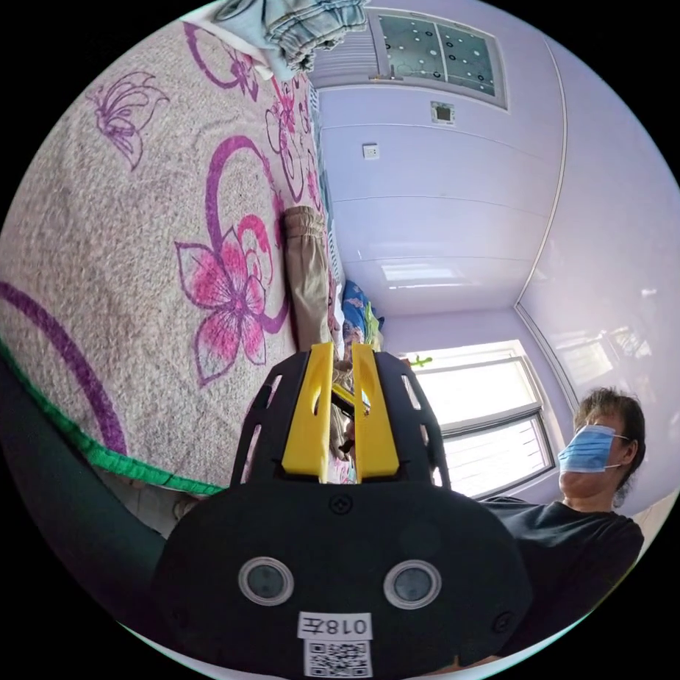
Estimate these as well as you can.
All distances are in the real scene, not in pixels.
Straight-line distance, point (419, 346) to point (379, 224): 1.3 m.
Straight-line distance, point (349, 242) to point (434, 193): 0.8 m.
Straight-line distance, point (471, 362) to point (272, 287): 2.3 m.
